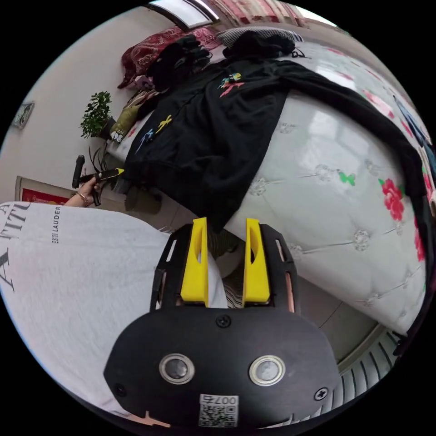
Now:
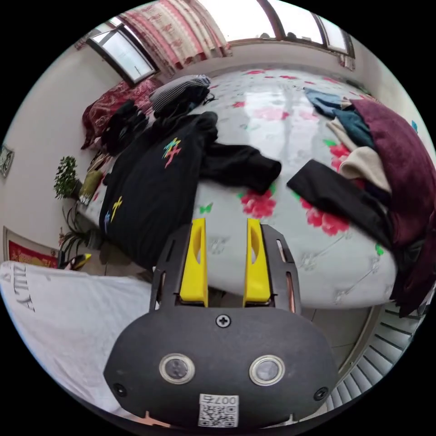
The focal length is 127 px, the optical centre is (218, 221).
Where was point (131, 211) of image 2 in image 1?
[204, 144]
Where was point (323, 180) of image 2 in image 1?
out of view
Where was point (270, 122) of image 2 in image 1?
out of view
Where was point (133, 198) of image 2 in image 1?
[207, 127]
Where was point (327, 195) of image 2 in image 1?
out of view
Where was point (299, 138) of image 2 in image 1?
out of view
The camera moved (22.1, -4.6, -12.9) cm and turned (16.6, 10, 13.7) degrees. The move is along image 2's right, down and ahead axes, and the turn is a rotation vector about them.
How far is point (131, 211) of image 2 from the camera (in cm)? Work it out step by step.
Match in image 1: (204, 144)
Lens distortion: too large to triangulate
Depth ≈ 43.2 cm
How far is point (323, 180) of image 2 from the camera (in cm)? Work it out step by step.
Match in image 1: out of view, so can't triangulate
Depth ≈ 24.9 cm
